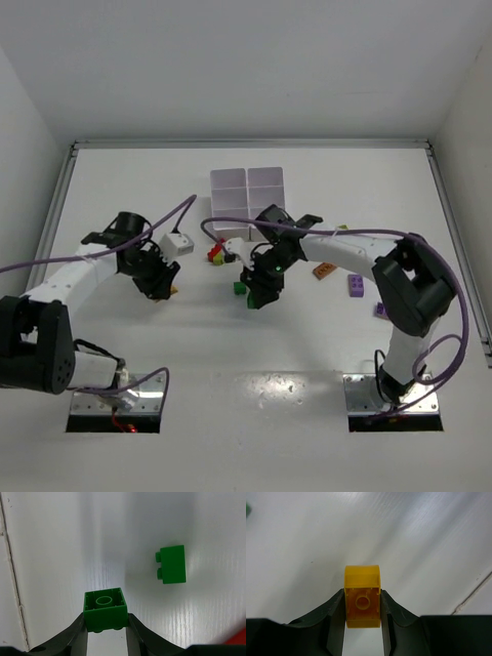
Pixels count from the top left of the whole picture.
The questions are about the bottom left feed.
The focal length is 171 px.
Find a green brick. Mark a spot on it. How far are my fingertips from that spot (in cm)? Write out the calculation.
Where the fingertips would meet: pixel (106, 617), depth ≈ 14.9 cm
Green brick: pixel (105, 607), depth ≈ 13.1 cm
Ahead = object depth − fingertip depth = 13.1 − 14.9 = -1.8 cm
Right of the fingertips ≈ -0.1 cm
Down from the fingertips ≈ -1.0 cm
Straight-line distance = √(ahead² + right² + down²) = √((-1.8)² + (-0.1)² + (-1.0)²) = 2.1 cm
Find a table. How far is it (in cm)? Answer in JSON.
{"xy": [55, 538], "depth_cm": 20.5}
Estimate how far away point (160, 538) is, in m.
0.170
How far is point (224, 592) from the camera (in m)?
0.163
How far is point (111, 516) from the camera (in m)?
0.179
